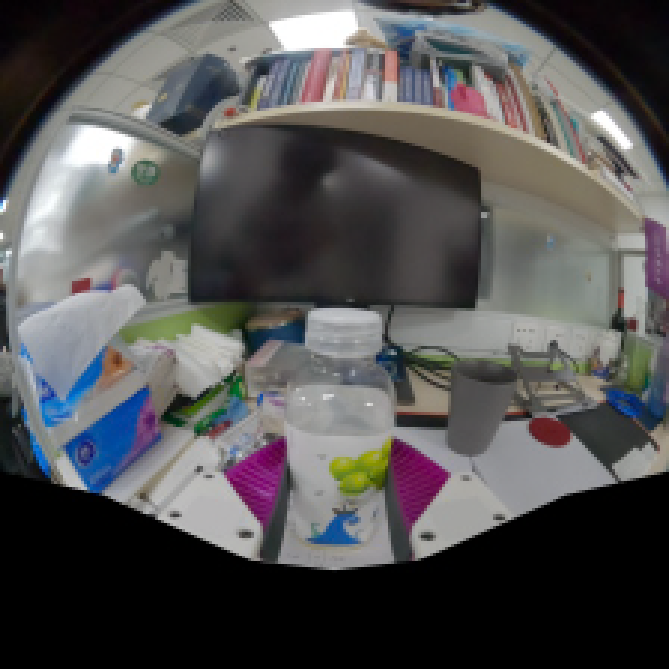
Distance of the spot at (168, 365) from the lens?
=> The depth is 0.256 meters.
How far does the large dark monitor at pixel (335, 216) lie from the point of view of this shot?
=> Somewhere near 0.407 meters.
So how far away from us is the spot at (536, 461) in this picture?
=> Around 0.221 meters.
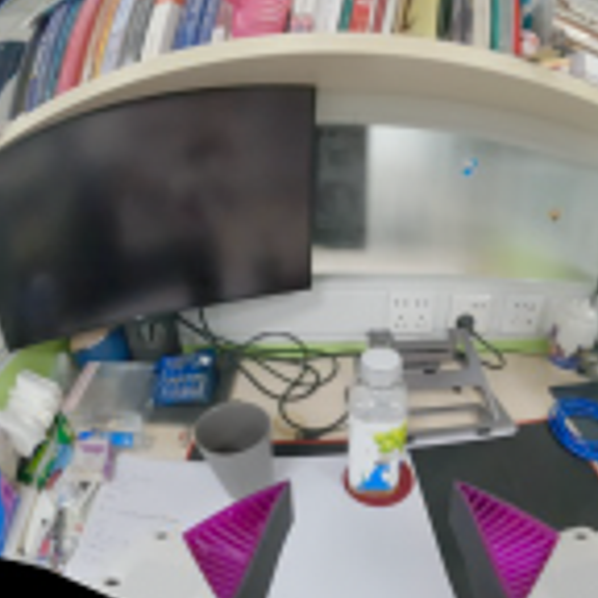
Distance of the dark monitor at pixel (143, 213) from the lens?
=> The depth is 0.466 meters.
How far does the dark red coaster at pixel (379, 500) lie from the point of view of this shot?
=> Somewhere near 0.363 meters.
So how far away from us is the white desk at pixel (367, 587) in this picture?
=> Around 0.265 meters.
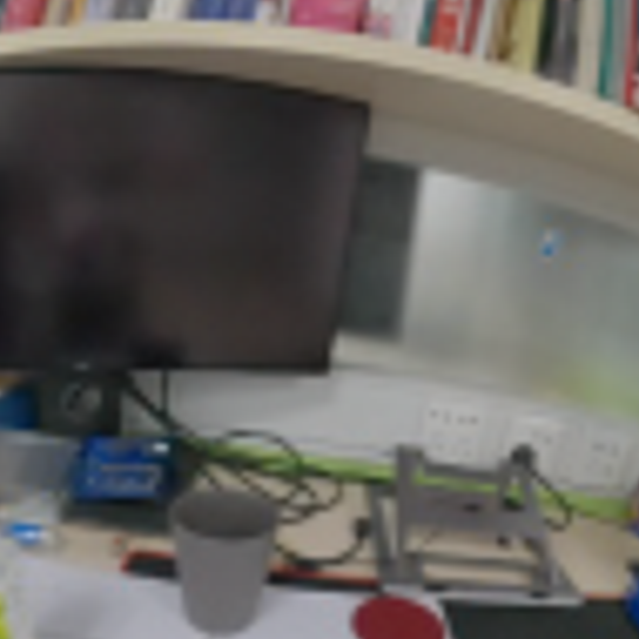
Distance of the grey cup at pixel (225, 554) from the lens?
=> The depth is 0.390 meters.
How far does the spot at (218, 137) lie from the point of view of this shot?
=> Somewhere near 0.579 meters.
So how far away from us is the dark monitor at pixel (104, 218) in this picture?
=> Around 0.560 meters.
